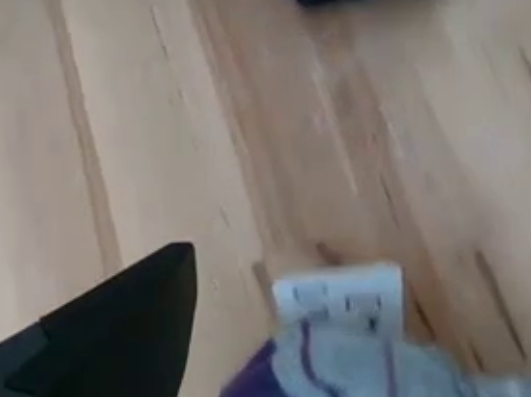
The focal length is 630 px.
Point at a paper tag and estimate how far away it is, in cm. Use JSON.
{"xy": [340, 295], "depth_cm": 17.3}
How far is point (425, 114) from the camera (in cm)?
20.8
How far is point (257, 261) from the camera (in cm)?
21.2
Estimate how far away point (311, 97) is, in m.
0.217
